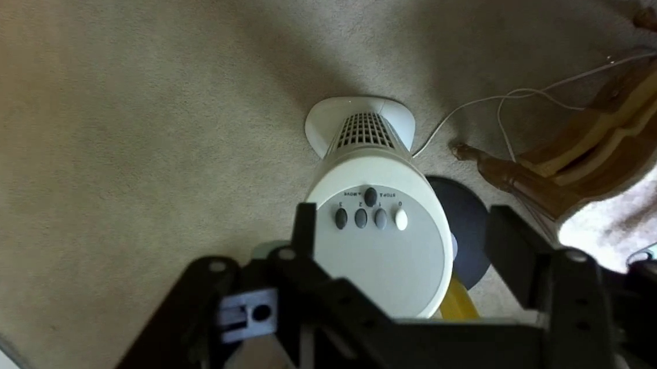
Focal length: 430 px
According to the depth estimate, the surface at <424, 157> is 110.4 cm from the camera.
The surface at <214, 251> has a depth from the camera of 120.0 cm.
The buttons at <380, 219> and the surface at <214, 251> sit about 91.4 cm from each other.
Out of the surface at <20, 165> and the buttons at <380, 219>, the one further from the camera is the surface at <20, 165>.
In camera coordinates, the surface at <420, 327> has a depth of 9.4 cm.
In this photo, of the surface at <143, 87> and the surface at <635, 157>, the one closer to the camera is the surface at <635, 157>.
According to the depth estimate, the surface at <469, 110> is 106.8 cm from the camera.
